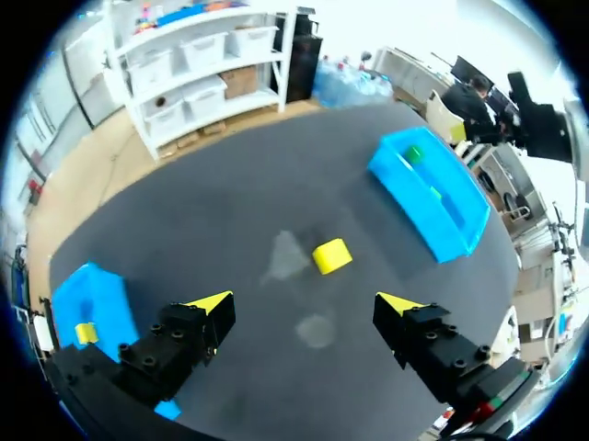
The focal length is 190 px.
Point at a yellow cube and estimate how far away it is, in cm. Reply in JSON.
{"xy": [332, 254], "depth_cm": 22.1}
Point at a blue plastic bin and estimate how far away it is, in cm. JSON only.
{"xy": [426, 201], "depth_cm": 24.8}
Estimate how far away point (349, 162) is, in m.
0.332
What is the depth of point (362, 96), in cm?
126.7
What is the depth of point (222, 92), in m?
1.037
